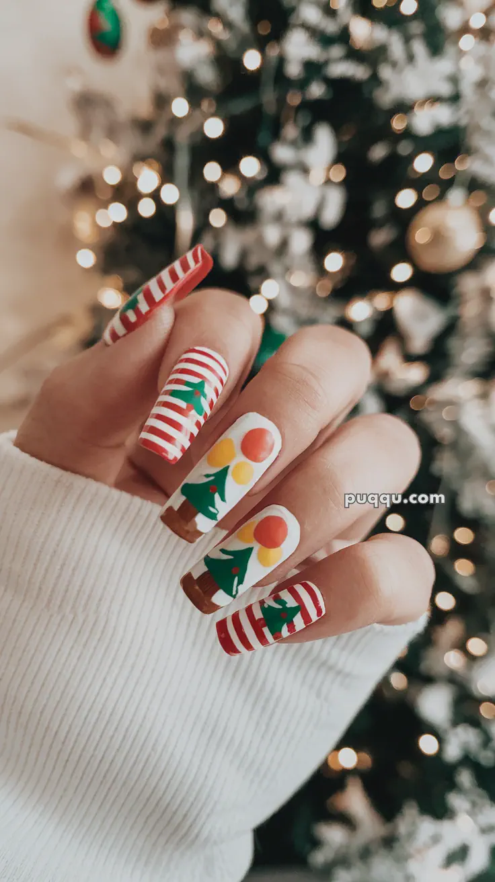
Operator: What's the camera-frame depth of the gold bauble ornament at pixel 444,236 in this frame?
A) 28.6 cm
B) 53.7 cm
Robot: B)
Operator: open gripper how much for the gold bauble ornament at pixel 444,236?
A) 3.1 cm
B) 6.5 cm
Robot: B)
